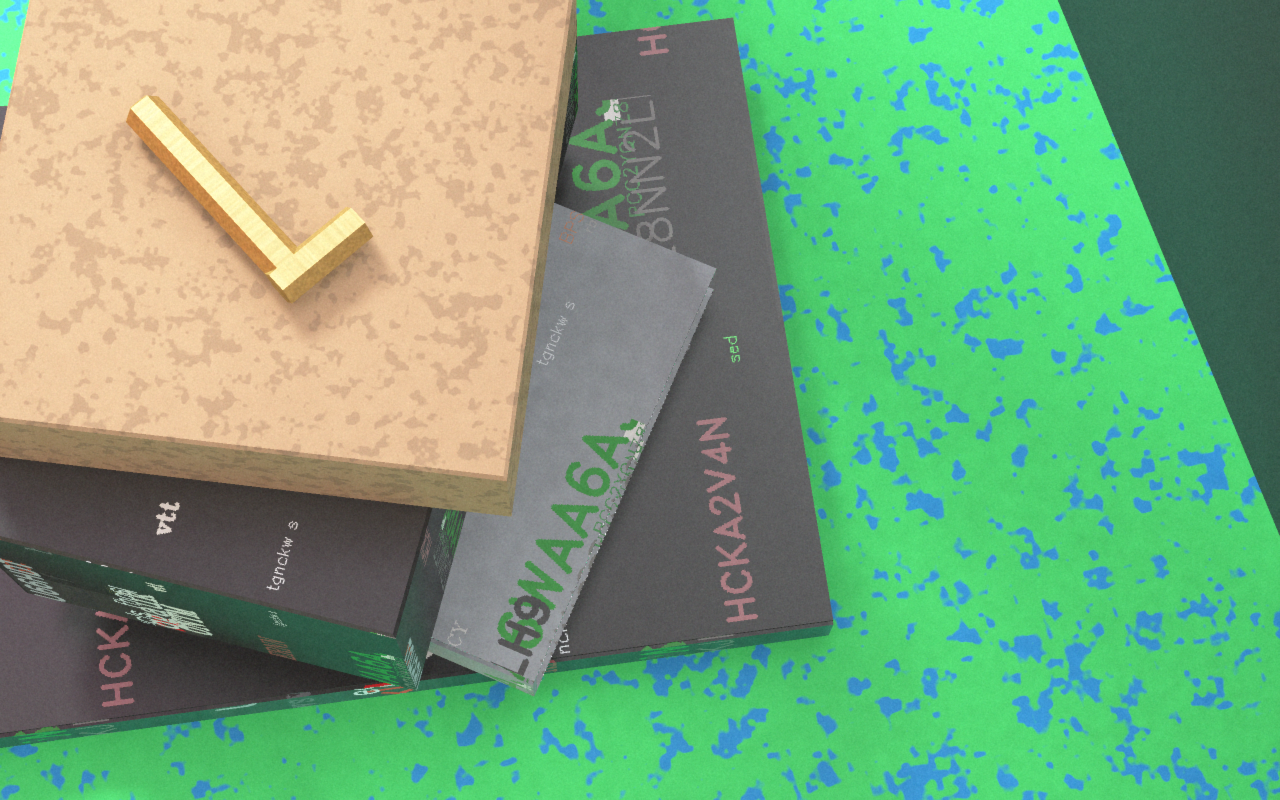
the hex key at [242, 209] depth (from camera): 0.512 m
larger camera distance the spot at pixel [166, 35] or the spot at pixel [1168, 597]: the spot at pixel [1168, 597]
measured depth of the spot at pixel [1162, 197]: 0.649 m
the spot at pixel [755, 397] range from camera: 0.633 m
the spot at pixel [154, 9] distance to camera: 0.533 m
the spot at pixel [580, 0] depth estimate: 0.681 m
